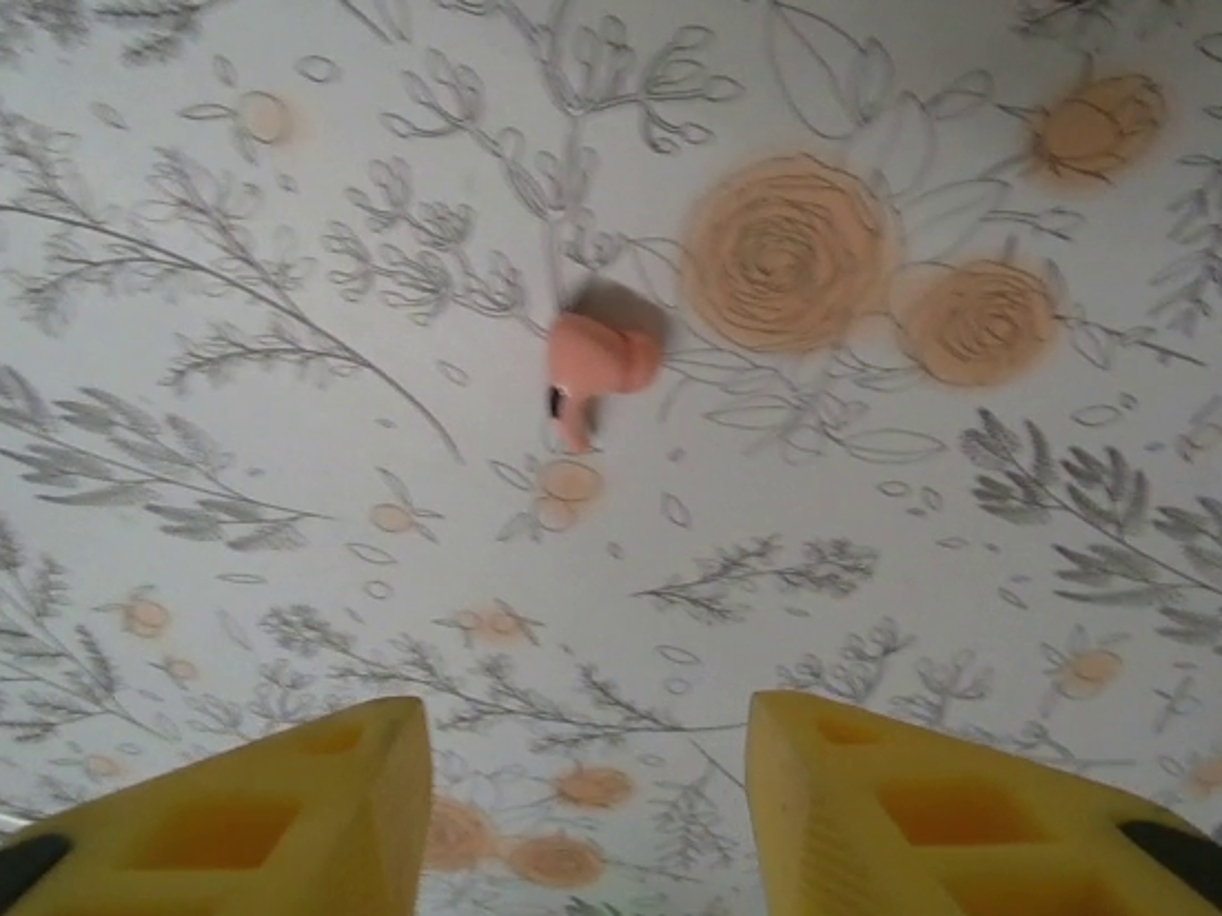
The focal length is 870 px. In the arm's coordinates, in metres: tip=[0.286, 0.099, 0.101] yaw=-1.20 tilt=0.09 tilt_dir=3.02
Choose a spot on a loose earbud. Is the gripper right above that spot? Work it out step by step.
Loose earbud: pixel (602, 353)
Where the gripper would land: (599, 382)
Gap right in the image ≈ 0.000 m
Gap up in the image ≈ 0.006 m
Image right, in the arm's axes = (cos(yaw), sin(yaw)) = (cos(-1.20), sin(-1.20)) = (0.362, -0.932)
Image up, in the arm's axes = (-sin(yaw), cos(yaw)) = (0.932, 0.362)
Move = gap right × image right + gap up × image up = 0.000 × (0.362, -0.932) + 0.006 × (0.932, 0.362) = (0.006, 0.002) m
New position = tip + move = (0.286, 0.099) + (0.006, 0.002) = (0.292, 0.101) m
Distance to move = √(0.006² + 0.002²) = 0.006 m
Lined up (within 0.02 m)? 0.006 < 0.02, so yes
